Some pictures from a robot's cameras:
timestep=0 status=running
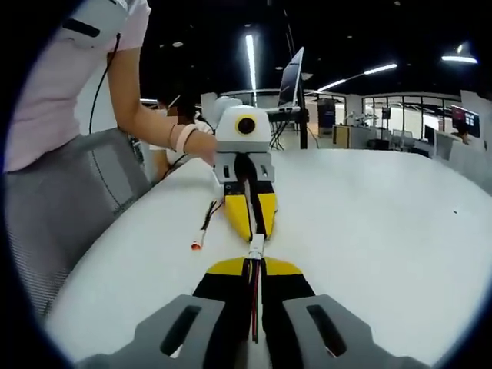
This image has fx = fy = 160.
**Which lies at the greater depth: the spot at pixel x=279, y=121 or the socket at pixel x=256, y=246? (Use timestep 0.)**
The spot at pixel x=279, y=121.

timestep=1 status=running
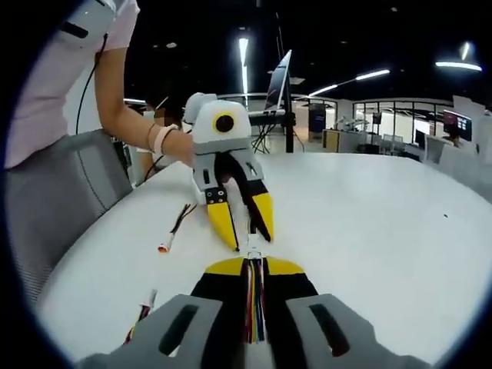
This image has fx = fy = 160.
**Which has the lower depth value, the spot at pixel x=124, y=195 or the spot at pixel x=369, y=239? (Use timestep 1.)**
The spot at pixel x=369, y=239.

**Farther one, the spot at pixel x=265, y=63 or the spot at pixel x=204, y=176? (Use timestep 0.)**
The spot at pixel x=265, y=63.

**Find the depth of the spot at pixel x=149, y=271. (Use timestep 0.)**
About 4.6 inches.

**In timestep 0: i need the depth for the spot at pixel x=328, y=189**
About 10.0 inches.

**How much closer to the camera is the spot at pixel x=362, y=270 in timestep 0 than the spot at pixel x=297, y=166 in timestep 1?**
12.3 inches.

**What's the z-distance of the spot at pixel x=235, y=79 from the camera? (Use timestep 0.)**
About 169.1 inches.

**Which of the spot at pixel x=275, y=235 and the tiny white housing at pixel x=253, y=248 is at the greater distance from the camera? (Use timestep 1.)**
The spot at pixel x=275, y=235.

